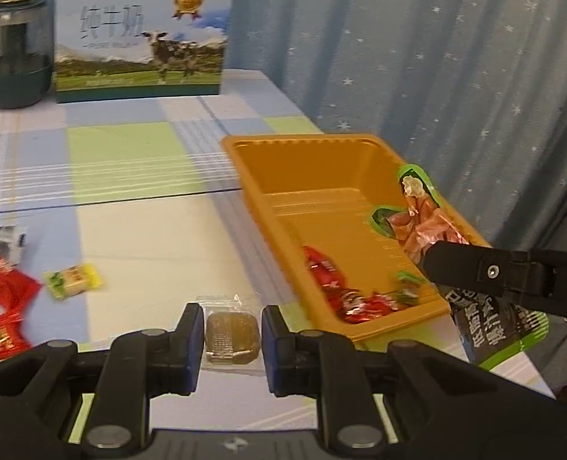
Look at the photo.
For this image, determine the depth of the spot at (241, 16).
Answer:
79.1 centimeters
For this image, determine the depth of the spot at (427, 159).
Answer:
116.7 centimeters
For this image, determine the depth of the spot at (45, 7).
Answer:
48.8 centimeters
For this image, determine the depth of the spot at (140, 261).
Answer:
37.7 centimeters
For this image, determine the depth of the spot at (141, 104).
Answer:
61.7 centimeters
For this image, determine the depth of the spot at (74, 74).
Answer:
55.8 centimeters
